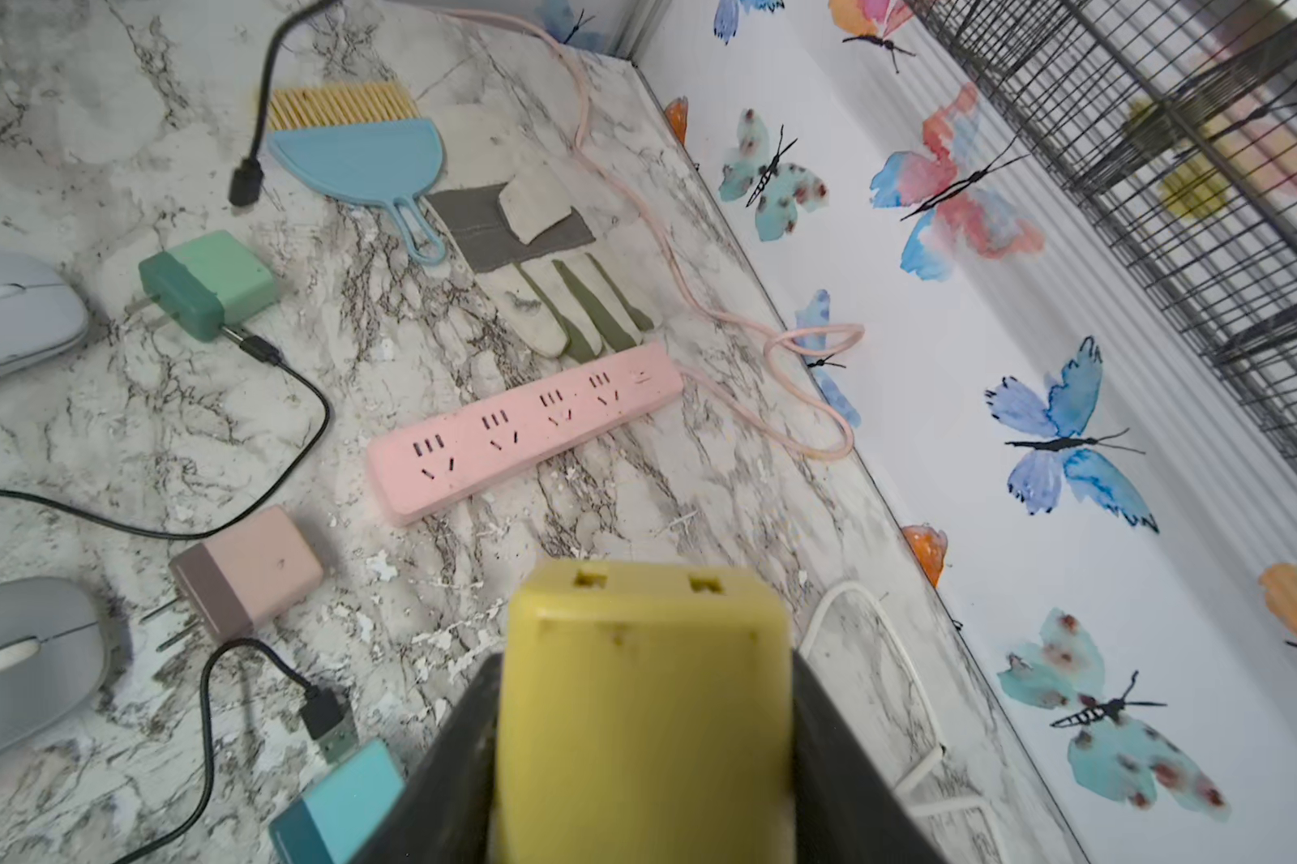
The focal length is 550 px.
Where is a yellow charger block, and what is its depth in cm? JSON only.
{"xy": [642, 756], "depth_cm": 7.2}
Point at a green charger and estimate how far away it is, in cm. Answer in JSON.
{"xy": [210, 284], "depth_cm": 28.3}
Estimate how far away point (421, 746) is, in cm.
25.8
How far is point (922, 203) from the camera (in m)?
0.49
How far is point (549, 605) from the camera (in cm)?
7.4
